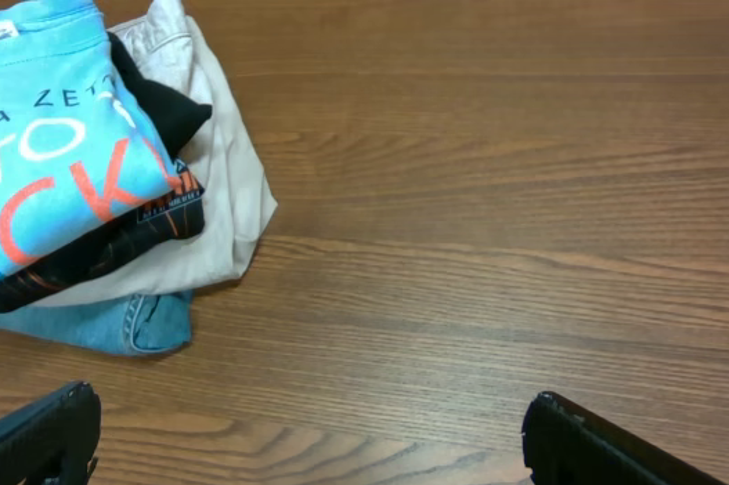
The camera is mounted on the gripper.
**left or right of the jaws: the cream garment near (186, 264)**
For the cream garment near (186, 264), it's left.

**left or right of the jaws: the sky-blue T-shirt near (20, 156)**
For the sky-blue T-shirt near (20, 156), it's left.

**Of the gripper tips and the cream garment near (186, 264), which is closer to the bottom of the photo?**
The gripper tips are nearer the bottom of the photo than the cream garment near (186, 264).

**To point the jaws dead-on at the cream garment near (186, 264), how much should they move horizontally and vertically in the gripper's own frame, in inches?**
Move the gripper 4.0 in to the left and 3.7 in down.

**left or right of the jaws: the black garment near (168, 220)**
For the black garment near (168, 220), it's left.

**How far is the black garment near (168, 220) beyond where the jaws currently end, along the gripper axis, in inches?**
Approx. 9.3 in.

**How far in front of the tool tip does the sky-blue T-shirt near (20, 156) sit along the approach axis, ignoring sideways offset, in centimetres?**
The sky-blue T-shirt near (20, 156) is 18.3 cm ahead.

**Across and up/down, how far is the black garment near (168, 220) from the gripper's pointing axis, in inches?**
Aligning the claw with the black garment near (168, 220) in the gripper's own frame takes 4.3 in to the left and 2.1 in down.

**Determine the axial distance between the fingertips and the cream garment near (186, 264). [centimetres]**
24.2 cm from the fingertips.

